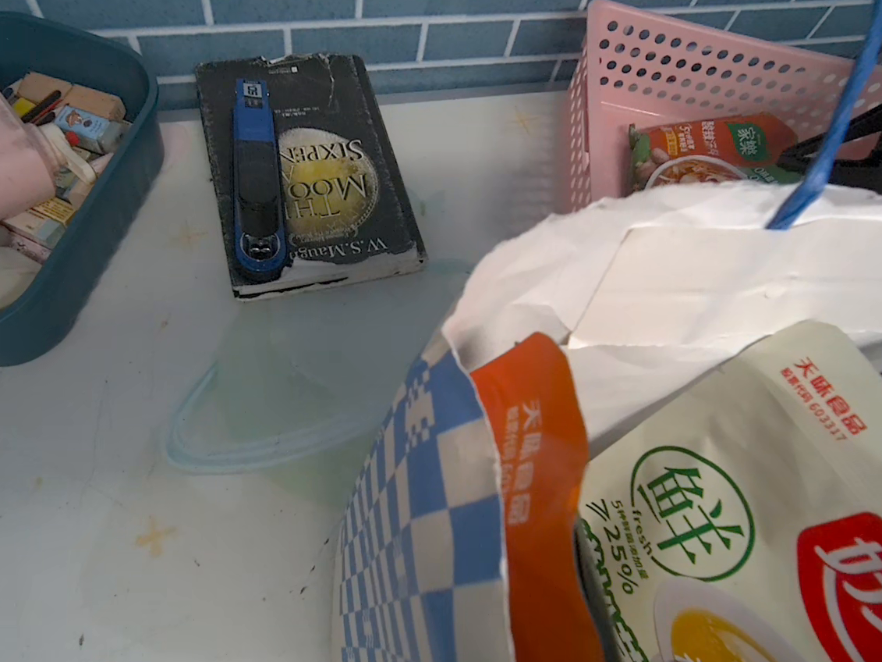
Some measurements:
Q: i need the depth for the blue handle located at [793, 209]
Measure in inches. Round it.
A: 5in
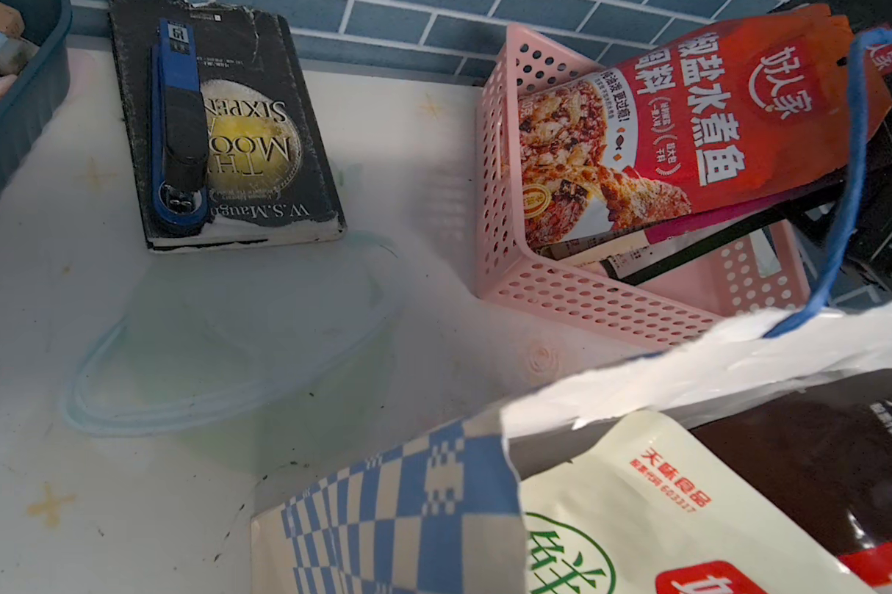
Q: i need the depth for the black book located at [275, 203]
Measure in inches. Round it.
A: 15in
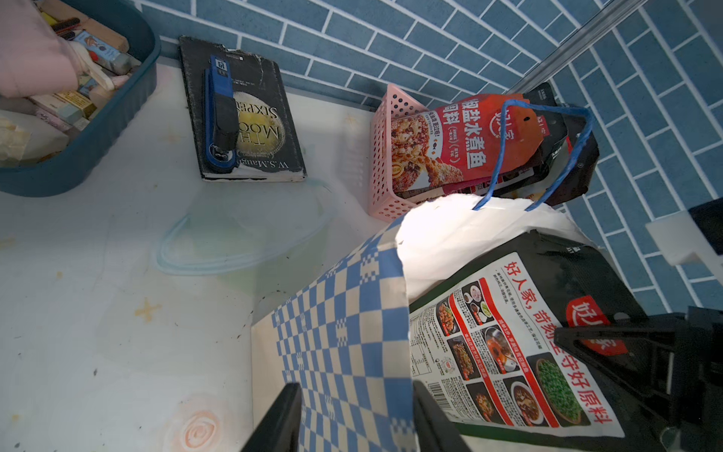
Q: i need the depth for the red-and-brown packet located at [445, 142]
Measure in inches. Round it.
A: 18in
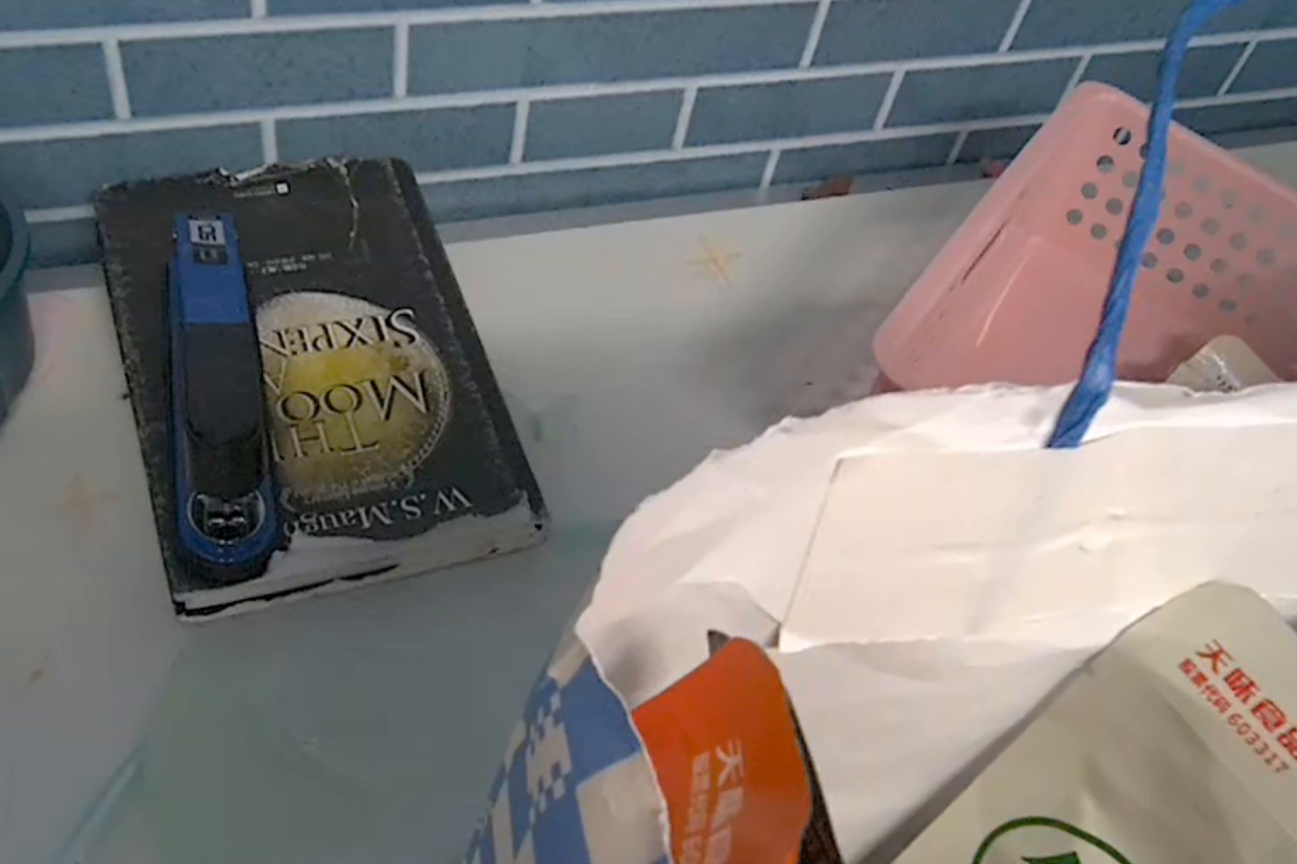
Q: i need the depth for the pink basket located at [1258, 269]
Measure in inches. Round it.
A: 20in
